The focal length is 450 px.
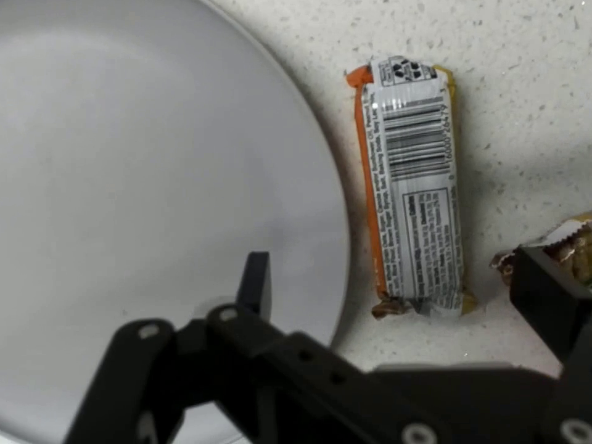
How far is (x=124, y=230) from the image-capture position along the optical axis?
235mm

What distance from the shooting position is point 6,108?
22.1cm

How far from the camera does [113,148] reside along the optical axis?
0.222 metres

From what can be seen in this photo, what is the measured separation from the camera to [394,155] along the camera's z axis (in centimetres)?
18.8

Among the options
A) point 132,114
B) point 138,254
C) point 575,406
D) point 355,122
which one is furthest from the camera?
point 138,254

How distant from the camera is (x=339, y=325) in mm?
243

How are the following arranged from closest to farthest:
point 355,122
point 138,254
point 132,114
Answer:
1. point 355,122
2. point 132,114
3. point 138,254

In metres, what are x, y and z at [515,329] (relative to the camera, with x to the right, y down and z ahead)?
(0.115, 0.056, 0.234)

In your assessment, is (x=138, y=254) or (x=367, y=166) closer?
(x=367, y=166)

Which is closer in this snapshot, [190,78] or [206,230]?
[190,78]

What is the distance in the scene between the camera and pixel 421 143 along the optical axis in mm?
185

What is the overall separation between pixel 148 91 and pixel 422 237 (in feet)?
0.469

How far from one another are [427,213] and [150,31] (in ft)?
0.480

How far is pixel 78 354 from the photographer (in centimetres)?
26.0

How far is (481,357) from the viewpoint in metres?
0.241

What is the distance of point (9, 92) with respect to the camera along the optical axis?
0.715ft

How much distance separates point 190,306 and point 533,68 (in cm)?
20.4

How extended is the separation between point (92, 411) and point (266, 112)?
0.151 metres

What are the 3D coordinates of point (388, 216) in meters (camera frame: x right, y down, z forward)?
(0.041, -0.002, 0.197)

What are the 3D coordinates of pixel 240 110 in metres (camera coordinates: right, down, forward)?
(-0.026, -0.052, 0.209)

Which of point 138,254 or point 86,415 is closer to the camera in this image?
point 86,415

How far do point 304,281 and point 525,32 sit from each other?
0.500ft
